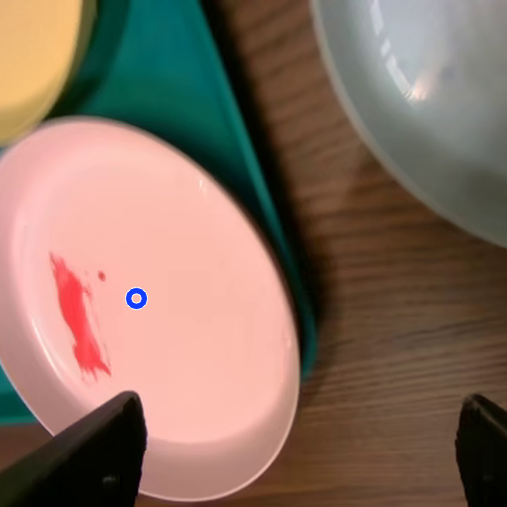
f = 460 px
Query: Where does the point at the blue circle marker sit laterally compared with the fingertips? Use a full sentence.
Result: The arm's lateral step to align the jaws with the point at the blue circle marker is 83 mm left.
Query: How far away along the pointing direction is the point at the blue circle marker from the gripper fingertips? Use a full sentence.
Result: For the fingertips to be even with the point at the blue circle marker, the arm must advance 127 mm.
